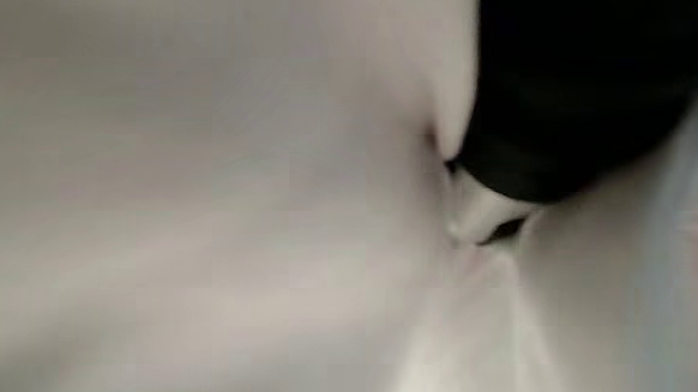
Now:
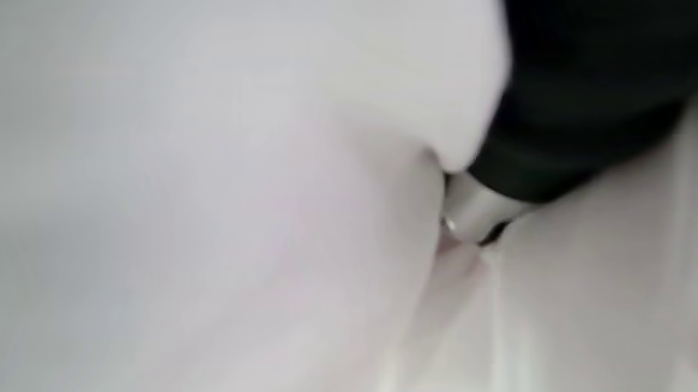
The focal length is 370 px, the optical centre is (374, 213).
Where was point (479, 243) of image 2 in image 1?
moved
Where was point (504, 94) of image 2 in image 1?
moved
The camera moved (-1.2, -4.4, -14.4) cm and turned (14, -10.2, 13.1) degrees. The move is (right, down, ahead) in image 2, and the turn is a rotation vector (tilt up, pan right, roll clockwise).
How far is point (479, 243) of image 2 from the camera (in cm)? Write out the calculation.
Same point in image 1: it moved, so can't triangulate
Depth ~ 9.2 cm
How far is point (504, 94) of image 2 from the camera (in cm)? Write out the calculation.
Same point in image 1: it moved, so can't triangulate
Depth ~ 5.7 cm
